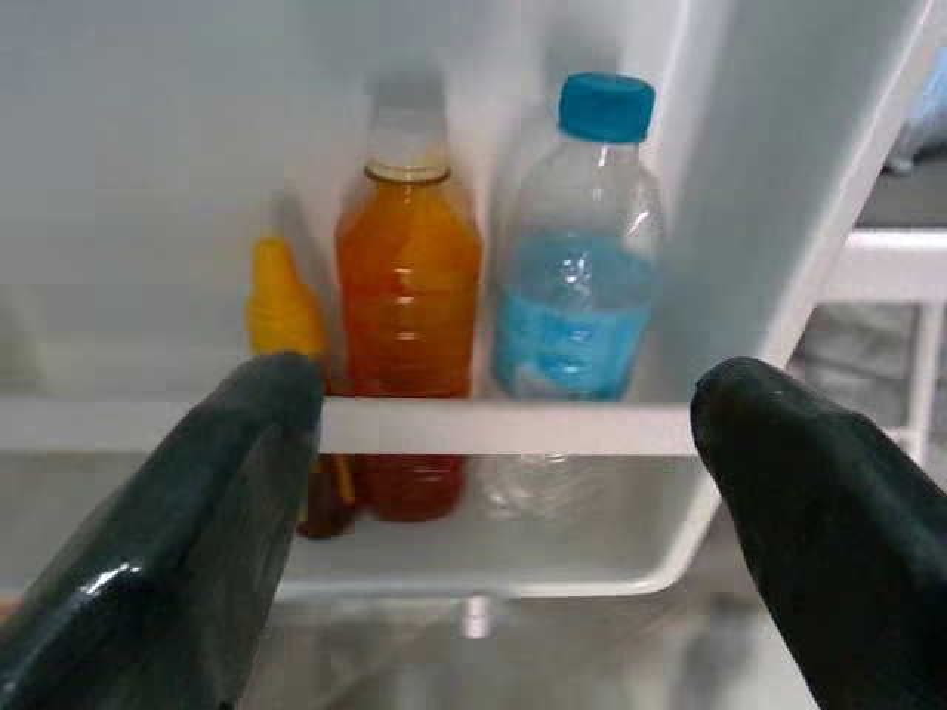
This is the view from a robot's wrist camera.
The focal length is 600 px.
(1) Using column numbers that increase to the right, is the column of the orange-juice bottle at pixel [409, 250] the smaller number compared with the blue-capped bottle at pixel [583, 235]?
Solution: yes
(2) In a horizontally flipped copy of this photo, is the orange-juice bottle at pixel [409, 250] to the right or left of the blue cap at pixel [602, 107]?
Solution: right
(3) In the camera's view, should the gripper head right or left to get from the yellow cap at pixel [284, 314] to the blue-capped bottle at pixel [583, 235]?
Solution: right
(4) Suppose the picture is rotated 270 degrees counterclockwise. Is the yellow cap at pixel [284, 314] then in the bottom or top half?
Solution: top
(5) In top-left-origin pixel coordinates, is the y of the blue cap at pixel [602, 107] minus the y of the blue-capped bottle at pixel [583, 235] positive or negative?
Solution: negative
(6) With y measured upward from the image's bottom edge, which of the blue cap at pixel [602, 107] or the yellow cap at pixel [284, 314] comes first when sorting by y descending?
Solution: the blue cap
